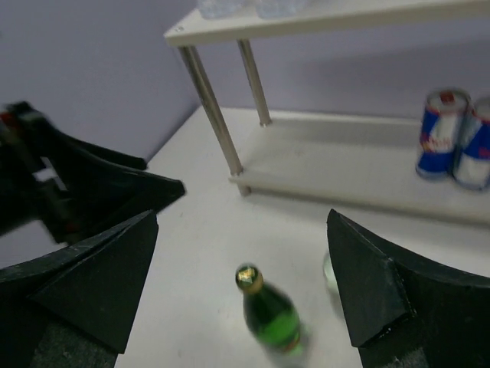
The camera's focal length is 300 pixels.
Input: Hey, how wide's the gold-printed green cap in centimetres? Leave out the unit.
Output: 2.8
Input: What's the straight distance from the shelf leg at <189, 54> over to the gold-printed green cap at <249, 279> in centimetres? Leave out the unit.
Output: 32.0
